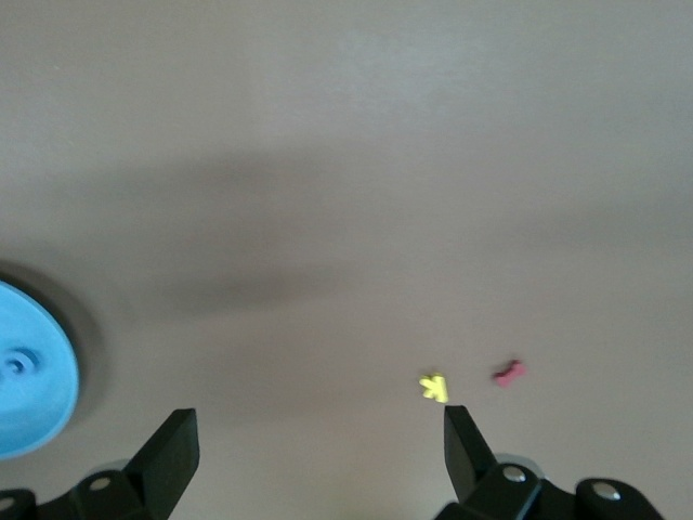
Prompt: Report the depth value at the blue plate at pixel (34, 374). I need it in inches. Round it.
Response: 16

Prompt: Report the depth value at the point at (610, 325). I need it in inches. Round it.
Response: 17

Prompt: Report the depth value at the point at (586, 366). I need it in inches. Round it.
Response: 18

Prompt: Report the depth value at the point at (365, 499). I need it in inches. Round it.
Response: 20

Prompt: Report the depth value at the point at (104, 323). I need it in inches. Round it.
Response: 16

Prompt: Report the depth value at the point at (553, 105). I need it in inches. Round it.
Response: 14

